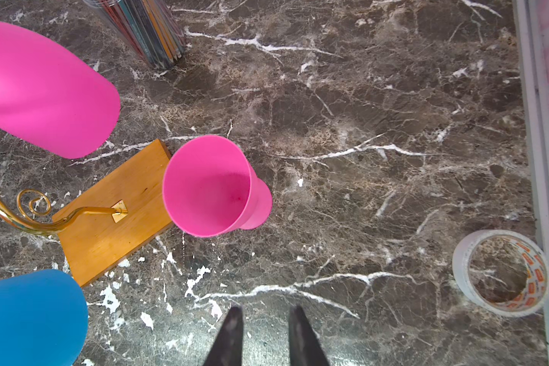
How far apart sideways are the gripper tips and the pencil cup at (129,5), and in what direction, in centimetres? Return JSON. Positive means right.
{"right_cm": -17.1}

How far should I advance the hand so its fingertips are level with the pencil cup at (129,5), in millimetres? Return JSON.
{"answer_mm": 333}

